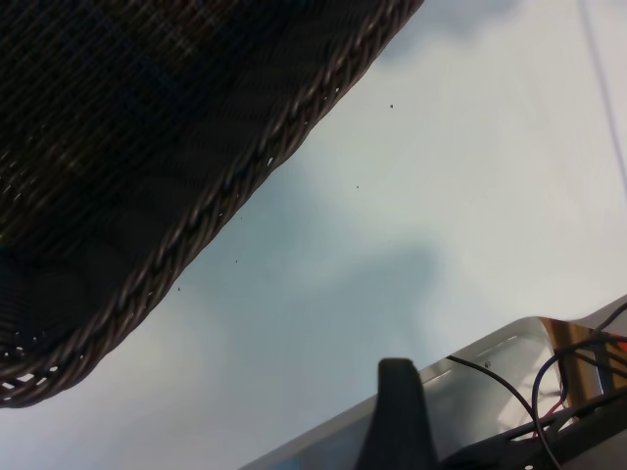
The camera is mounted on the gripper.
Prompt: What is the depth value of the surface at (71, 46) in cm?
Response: The surface at (71, 46) sits about 26.1 cm away.

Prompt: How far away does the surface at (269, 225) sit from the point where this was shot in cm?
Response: I'd say 31.3 cm.

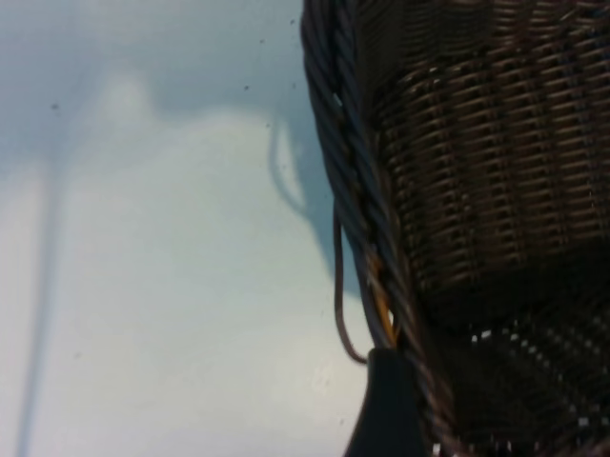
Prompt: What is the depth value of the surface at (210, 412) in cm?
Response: The surface at (210, 412) sits about 25.2 cm away.

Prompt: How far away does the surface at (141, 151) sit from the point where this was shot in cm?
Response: I'd say 23.9 cm.

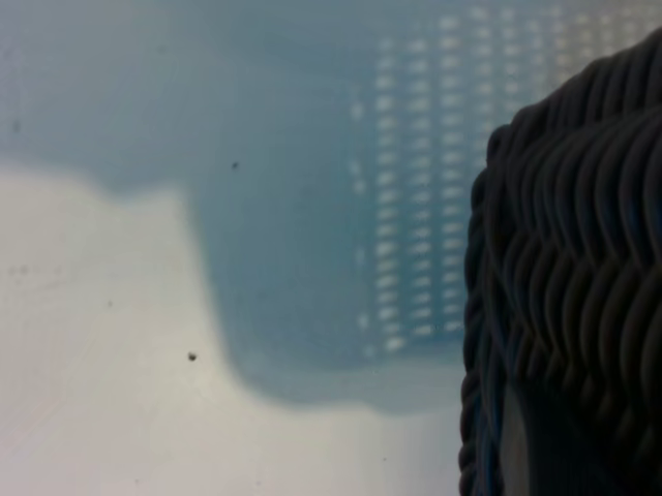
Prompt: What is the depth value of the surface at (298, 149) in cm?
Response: The surface at (298, 149) sits about 16.4 cm away.

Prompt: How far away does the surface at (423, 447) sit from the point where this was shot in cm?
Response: I'd say 19.4 cm.

